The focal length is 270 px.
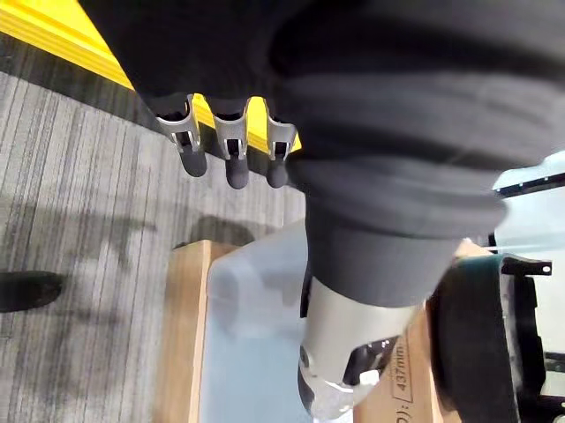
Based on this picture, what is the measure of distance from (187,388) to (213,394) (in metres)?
0.08

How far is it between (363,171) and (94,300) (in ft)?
1.89

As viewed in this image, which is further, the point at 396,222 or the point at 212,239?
the point at 212,239

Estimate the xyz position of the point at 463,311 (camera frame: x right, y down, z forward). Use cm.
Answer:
(11.9, 6.1, 18.1)

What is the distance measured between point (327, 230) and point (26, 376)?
583 mm

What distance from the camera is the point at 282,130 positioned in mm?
138

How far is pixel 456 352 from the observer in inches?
7.08

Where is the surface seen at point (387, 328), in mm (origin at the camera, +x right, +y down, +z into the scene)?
(31, 33, 83)

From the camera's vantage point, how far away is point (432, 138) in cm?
5.3

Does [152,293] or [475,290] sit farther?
[152,293]

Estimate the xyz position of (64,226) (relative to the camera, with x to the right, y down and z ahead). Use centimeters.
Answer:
(-39.3, 0.9, 46.9)

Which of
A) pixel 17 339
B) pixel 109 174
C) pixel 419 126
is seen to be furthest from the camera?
pixel 109 174

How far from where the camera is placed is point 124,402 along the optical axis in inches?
18.94

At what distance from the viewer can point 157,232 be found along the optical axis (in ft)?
1.85

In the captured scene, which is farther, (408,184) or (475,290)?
(475,290)

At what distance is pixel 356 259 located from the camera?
0.07 metres

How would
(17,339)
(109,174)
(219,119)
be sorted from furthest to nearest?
(109,174)
(17,339)
(219,119)

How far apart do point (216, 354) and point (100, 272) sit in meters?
0.26

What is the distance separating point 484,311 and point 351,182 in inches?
6.70

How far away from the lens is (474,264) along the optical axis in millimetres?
187

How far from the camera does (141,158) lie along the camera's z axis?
0.57 metres

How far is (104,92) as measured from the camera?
0.55 metres

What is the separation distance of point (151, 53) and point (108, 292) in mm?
546
